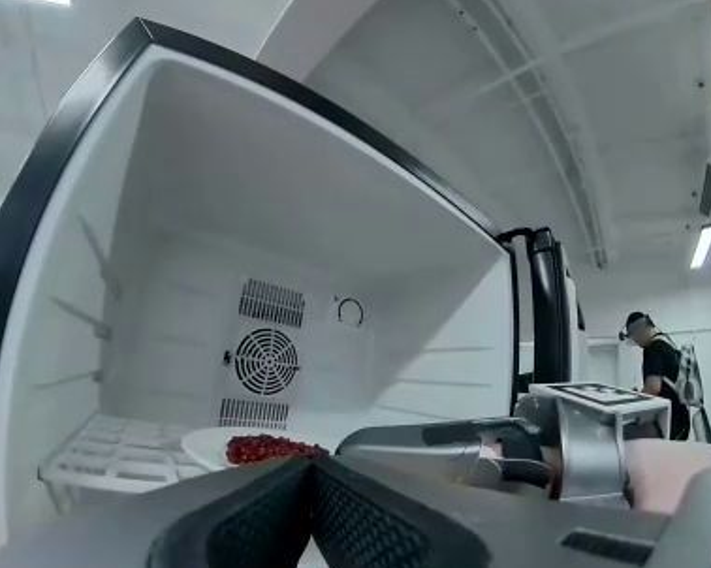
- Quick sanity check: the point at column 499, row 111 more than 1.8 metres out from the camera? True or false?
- true
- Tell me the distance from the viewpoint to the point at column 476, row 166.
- The point at column 476, row 166 sits about 2.98 metres away.
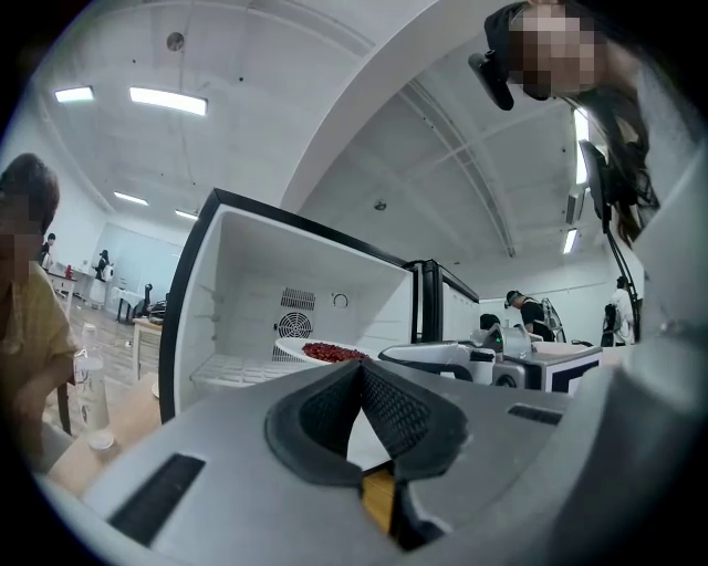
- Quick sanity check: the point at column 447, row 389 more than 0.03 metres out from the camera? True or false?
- true
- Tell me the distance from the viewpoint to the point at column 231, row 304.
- The point at column 231, row 304 sits about 0.32 metres away.
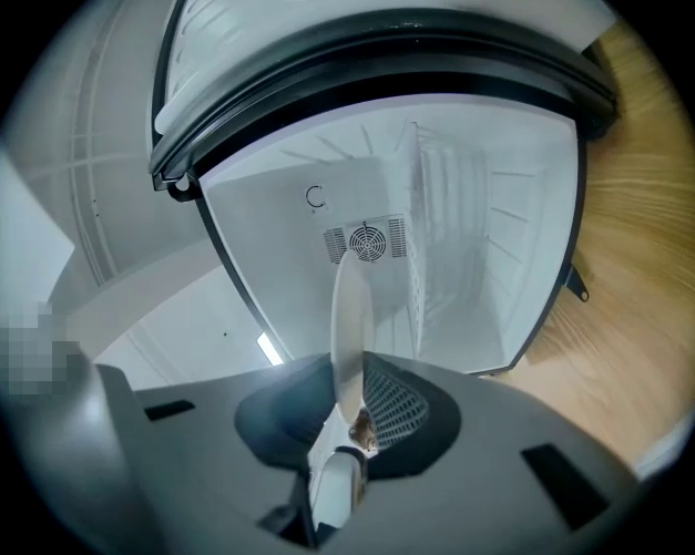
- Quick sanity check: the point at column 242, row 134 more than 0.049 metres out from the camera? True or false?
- true
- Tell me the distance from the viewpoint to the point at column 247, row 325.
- The point at column 247, row 325 sits about 2.72 metres away.
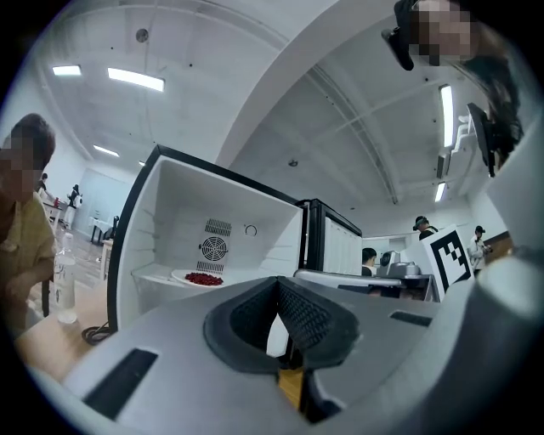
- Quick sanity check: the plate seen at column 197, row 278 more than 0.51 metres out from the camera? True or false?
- false
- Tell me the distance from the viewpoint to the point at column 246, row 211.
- The point at column 246, row 211 sits about 0.41 metres away.
